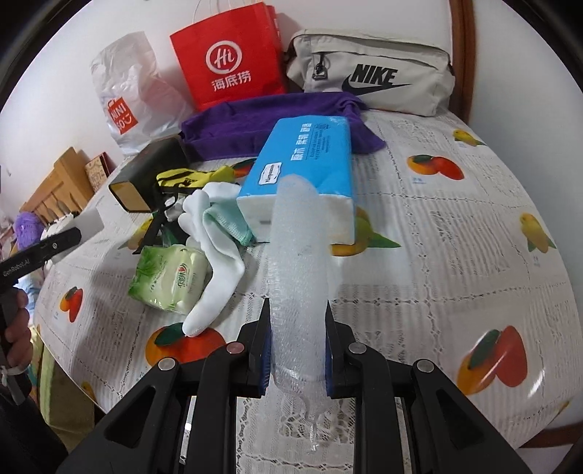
The point at (313, 236) appears at a camera distance of twelve centimetres.
Between the point at (343, 166) and the point at (461, 241), the distance is thirteen centimetres.
The point at (397, 299) appears at a camera distance of fifteen centimetres.
